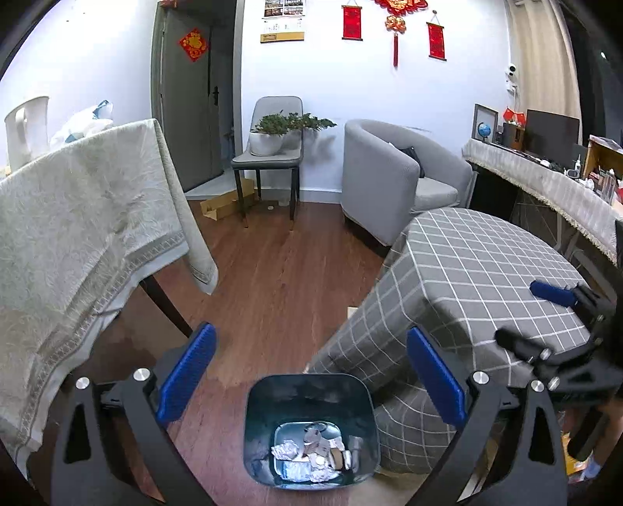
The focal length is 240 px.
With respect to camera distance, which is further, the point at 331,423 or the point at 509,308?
the point at 331,423

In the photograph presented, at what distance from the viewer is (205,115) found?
2038 millimetres

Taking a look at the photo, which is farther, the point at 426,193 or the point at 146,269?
the point at 426,193

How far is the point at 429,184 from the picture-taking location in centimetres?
121.2

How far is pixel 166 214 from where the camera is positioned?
39.3 centimetres

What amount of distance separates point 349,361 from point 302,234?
1.066 meters

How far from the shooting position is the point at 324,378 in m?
0.415

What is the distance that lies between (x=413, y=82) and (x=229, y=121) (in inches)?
81.55

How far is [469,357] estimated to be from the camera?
7.78 inches

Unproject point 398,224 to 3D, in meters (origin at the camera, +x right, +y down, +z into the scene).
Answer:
(0.414, -0.159, 1.054)

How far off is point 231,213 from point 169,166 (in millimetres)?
1264

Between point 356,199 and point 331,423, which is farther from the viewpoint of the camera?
point 356,199

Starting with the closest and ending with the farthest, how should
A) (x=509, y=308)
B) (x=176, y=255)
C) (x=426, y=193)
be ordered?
(x=509, y=308), (x=176, y=255), (x=426, y=193)

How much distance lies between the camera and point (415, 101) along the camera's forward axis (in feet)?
4.288

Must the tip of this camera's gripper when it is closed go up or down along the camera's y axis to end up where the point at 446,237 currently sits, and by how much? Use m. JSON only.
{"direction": "up", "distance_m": 0.071}

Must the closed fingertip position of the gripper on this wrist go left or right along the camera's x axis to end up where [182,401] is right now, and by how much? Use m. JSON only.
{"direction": "left", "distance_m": 0.047}

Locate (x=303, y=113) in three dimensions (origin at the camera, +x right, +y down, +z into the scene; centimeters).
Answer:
(-4.3, -101.6, 146.6)

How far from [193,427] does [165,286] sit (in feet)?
2.294

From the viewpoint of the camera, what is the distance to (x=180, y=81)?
5.089 ft

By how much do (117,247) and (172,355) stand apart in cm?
35.5

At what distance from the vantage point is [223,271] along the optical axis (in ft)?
3.633

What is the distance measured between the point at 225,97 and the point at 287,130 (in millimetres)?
1639

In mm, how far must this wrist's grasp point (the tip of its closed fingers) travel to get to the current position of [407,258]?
240

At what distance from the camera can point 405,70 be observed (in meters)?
1.181

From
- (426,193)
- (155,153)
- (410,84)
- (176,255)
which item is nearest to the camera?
(155,153)

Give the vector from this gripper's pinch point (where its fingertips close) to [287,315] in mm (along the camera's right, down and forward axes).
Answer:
(-83, 187, 770)

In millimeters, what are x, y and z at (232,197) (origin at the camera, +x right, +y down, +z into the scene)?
(-571, -448, 1677)
